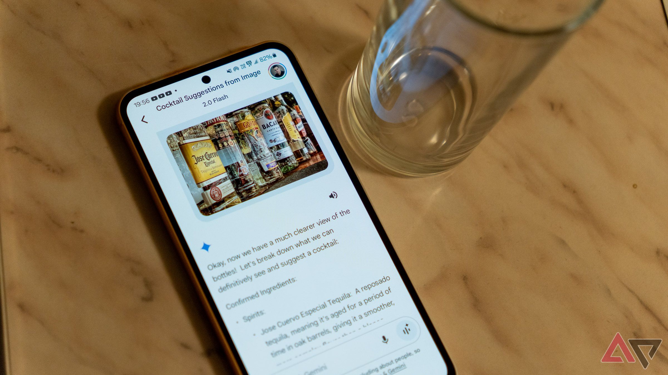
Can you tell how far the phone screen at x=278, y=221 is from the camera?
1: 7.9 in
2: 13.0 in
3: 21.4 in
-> 1
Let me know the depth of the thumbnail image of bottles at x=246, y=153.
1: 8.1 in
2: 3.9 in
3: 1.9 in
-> 1
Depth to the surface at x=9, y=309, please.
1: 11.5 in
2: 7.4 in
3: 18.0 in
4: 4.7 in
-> 2
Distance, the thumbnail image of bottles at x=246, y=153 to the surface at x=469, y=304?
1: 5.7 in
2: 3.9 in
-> 2
